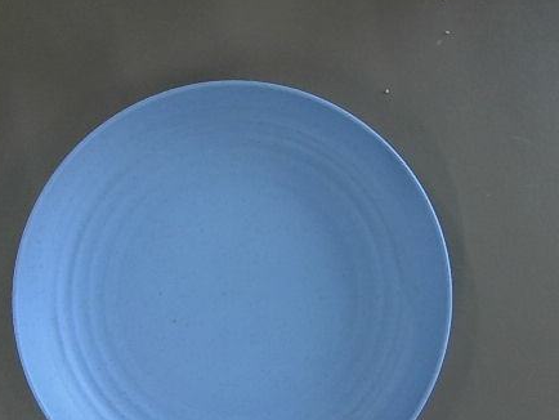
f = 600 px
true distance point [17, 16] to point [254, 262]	0.19 meters
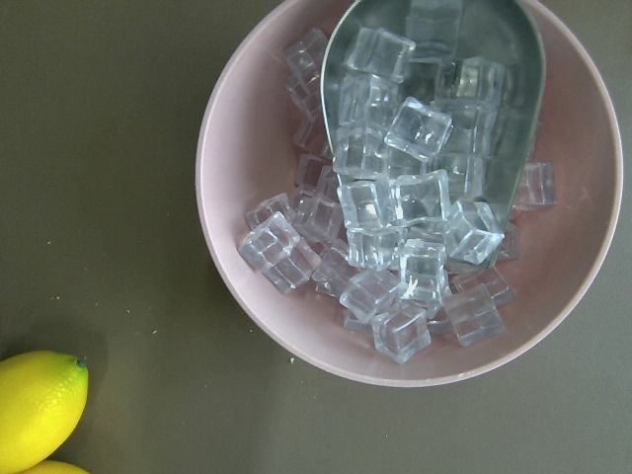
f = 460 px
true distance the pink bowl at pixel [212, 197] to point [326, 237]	0.07 meters
